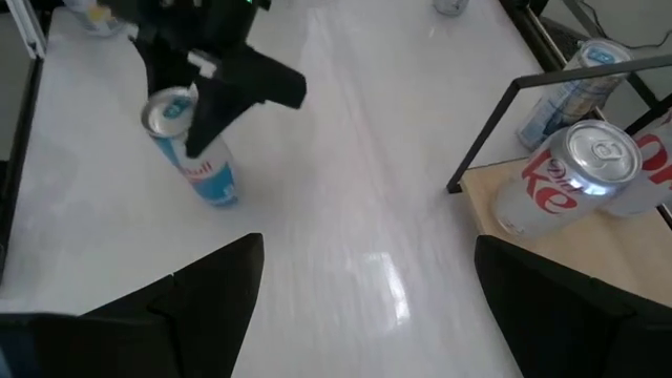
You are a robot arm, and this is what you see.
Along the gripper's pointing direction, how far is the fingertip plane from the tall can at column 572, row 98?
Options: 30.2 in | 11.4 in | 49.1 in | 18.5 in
11.4 in
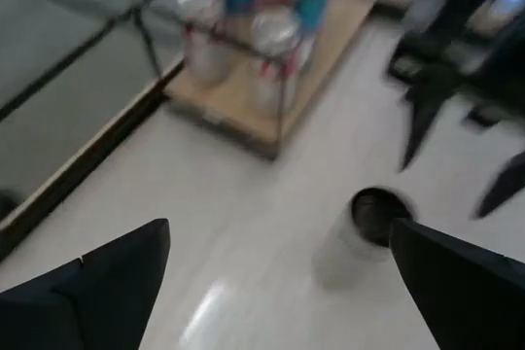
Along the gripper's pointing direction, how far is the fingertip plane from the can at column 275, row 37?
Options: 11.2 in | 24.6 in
11.2 in
